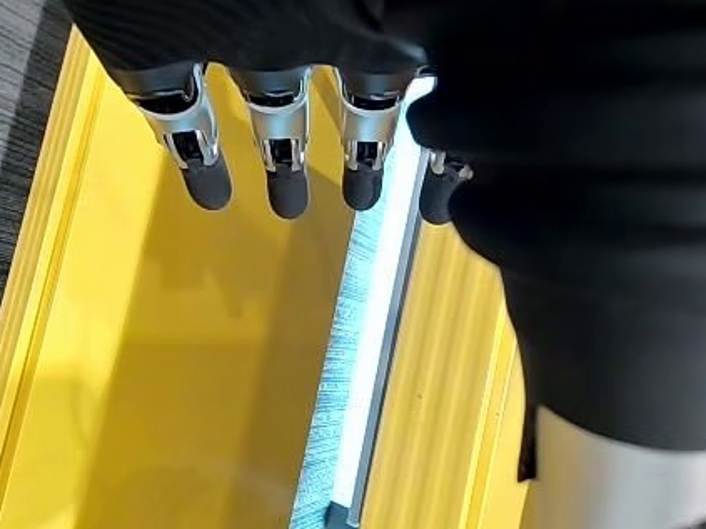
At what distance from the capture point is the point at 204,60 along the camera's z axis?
0.10m

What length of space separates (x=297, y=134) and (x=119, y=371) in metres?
0.40

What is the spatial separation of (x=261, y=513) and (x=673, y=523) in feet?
2.35

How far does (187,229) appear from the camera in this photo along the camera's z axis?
1.784 ft

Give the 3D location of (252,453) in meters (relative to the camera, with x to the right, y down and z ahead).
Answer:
(-0.131, 0.247, 0.654)

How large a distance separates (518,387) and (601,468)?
0.616 ft

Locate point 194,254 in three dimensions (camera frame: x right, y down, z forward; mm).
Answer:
(-170, -10, 554)

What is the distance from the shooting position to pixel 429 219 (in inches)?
6.19

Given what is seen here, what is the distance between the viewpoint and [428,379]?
228mm

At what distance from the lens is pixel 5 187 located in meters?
0.55

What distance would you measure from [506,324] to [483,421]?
42 millimetres

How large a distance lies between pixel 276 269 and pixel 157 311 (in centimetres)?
18.7

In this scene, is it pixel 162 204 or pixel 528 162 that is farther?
pixel 162 204

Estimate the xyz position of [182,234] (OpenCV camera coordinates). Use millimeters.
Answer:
(-178, -31, 540)

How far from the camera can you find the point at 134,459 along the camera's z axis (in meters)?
0.50

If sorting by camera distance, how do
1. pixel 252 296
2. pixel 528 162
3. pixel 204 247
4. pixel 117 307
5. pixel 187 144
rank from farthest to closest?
pixel 252 296 → pixel 204 247 → pixel 117 307 → pixel 187 144 → pixel 528 162

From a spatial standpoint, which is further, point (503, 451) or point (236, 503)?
point (236, 503)

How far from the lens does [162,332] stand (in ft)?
1.71

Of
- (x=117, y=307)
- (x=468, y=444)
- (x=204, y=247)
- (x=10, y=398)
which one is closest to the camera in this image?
(x=468, y=444)

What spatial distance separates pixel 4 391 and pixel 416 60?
451 mm

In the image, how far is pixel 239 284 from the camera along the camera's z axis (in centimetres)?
61.4

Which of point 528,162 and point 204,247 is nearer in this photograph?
point 528,162

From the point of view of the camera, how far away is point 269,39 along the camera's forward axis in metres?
0.09
